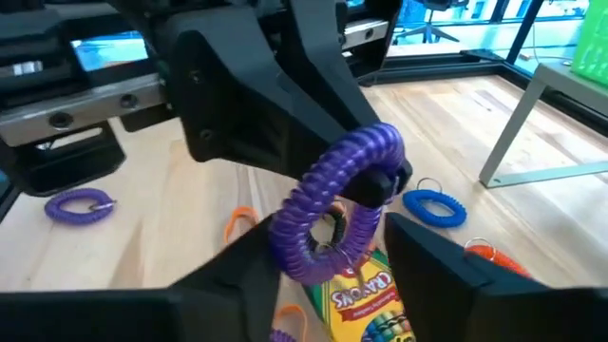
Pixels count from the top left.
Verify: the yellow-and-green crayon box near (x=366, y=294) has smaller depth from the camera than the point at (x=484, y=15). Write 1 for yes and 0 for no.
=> 1
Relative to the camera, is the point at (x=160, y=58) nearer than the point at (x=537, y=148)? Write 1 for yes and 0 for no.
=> 1
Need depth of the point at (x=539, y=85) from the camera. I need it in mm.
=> 266mm
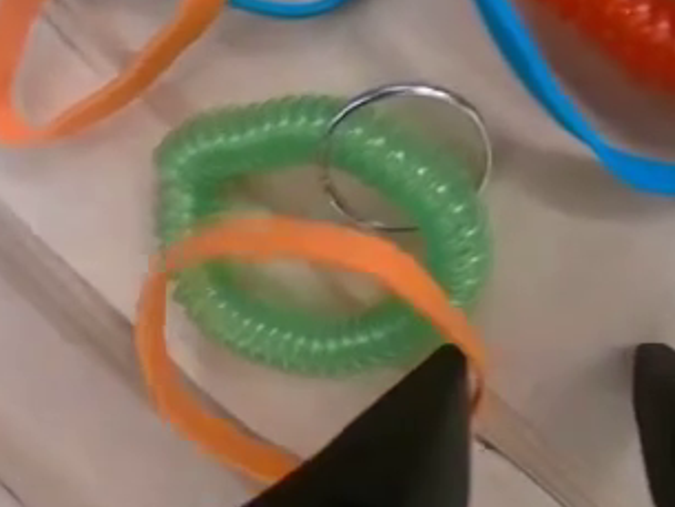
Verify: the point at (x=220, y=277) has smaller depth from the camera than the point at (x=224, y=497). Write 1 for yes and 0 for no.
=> 1
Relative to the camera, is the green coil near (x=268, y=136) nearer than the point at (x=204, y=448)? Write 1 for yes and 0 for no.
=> 1
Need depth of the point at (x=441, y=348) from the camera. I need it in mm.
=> 102mm
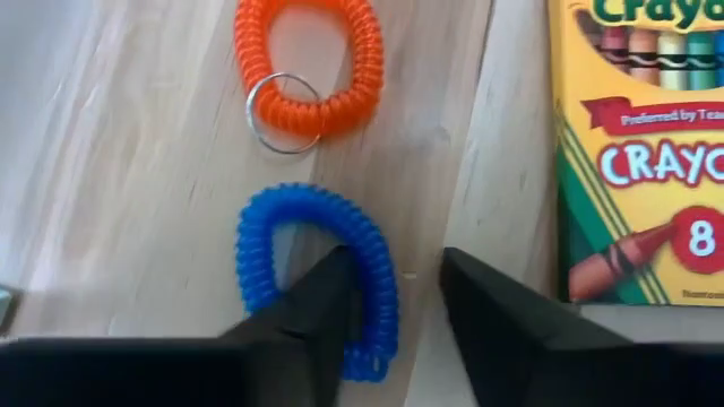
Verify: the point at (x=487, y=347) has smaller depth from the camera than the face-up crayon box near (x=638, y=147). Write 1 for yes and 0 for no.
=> 1
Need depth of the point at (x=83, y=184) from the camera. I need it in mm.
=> 112mm
